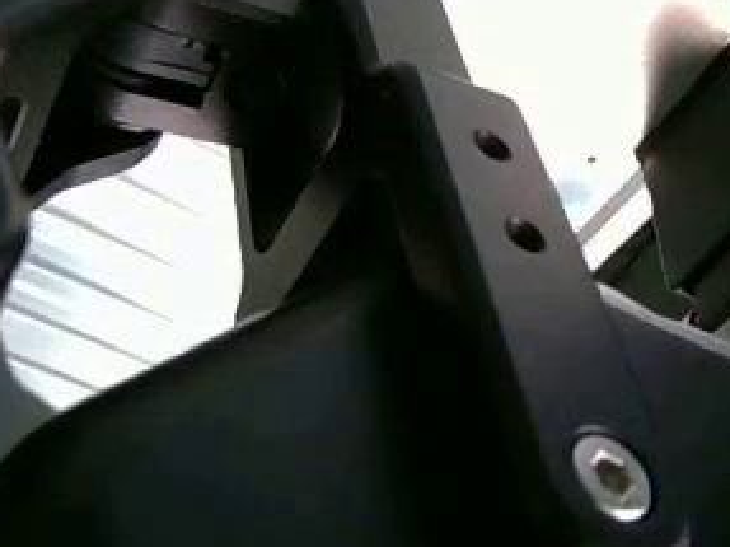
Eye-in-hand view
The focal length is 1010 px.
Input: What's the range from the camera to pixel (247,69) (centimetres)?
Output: The distance between the lens and pixel (247,69) is 11.3 centimetres.
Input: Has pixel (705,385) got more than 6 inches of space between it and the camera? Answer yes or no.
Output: No
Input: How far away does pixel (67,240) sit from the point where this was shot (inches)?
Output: The range from the camera to pixel (67,240) is 20.6 inches.
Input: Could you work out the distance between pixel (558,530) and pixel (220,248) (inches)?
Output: The direct distance between pixel (558,530) and pixel (220,248) works out to 18.0 inches.
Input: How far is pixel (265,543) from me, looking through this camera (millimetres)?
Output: Pixel (265,543) is at a depth of 65 millimetres.
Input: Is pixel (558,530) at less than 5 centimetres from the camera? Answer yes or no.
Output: No
